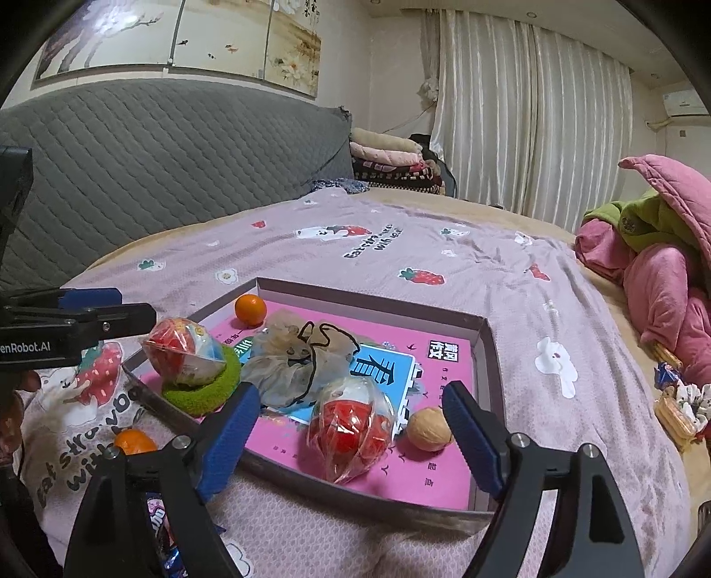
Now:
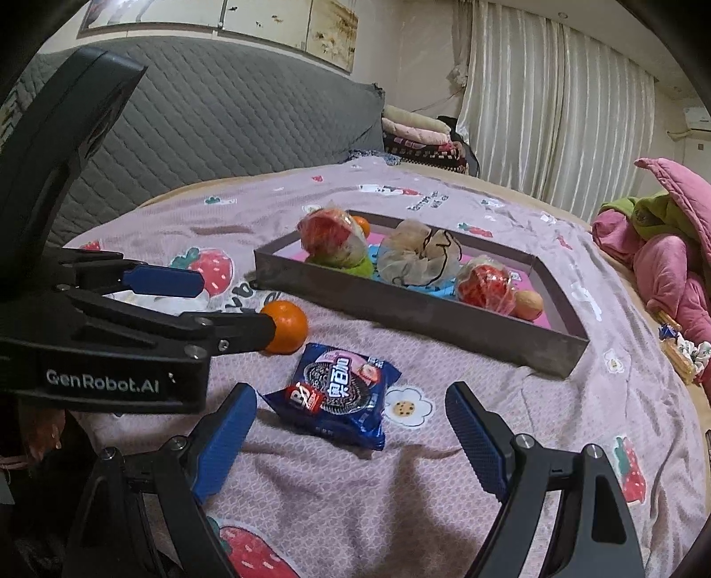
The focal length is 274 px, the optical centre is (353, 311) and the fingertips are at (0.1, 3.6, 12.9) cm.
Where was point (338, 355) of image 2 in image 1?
[157, 506]
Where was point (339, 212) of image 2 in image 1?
[177, 328]
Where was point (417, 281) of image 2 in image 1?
[278, 401]
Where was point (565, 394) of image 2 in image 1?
[451, 570]
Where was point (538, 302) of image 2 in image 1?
[443, 433]
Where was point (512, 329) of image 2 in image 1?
[363, 500]
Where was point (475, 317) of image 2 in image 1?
[309, 482]
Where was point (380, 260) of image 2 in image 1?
[245, 367]
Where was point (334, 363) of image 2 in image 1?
[153, 514]
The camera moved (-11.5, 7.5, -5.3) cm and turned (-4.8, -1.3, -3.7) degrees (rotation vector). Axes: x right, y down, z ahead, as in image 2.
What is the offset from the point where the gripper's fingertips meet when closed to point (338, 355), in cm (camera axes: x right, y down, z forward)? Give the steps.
Match in image 1: (157, 506)
Lens distortion: too large to triangulate
Depth by eye ≈ 16.7 cm
Right of the camera = (x − centre x) × depth ÷ focal length = (338 − 353) × 16.7 ÷ 274 = -0.9 cm
Down from the camera = (y − centre y) × depth ÷ focal length = (355 − 311) × 16.7 ÷ 274 = 2.7 cm
From the fingertips = (right, down, depth) − fingertips = (-0.9, 2.7, 16.7) − (0.1, 3.6, 12.9) = (-1.0, -0.9, 3.8) cm
Between the fingers? no
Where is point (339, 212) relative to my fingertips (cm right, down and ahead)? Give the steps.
Match in image 1: (177, 328)
Lens distortion: too large to triangulate
Depth by eye ≈ 22.5 cm
Right of the camera ≈ -1.2 cm
Down from the camera ≈ -8.5 cm
From the fingertips = (right, down, depth) − fingertips = (-1.2, -8.5, 22.5) − (0.1, 3.6, 12.9) = (-1.3, -12.1, 9.6) cm
Between the fingers? no
